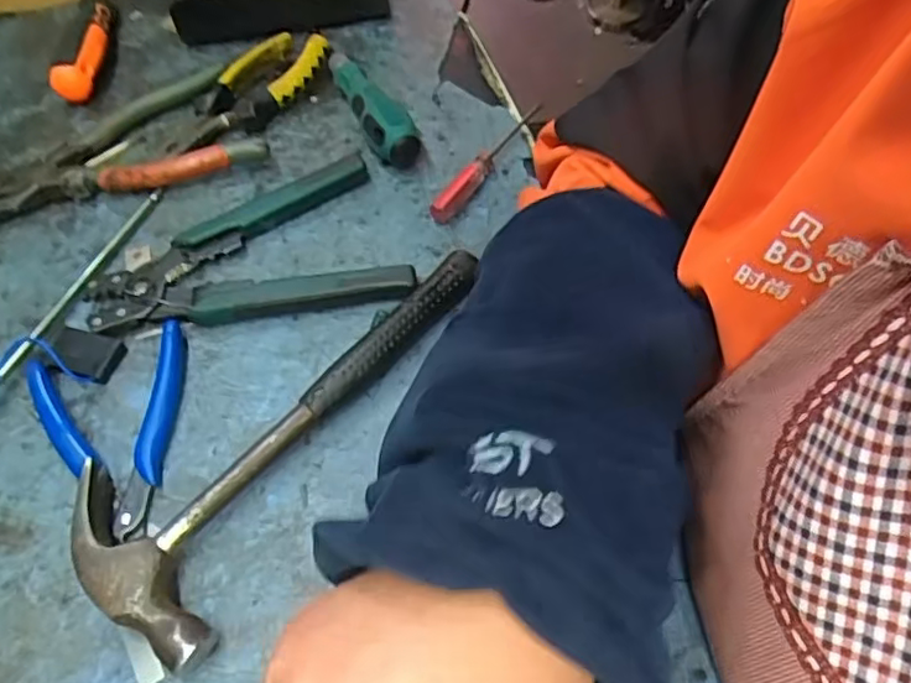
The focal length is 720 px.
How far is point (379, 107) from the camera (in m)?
0.473
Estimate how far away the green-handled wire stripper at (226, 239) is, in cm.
41.9
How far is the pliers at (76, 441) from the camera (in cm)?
37.0
